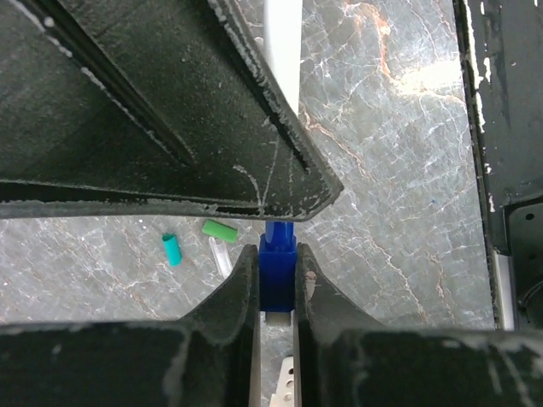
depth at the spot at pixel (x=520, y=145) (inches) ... 10.3
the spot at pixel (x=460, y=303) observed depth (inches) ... 13.4
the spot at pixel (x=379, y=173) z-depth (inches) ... 11.5
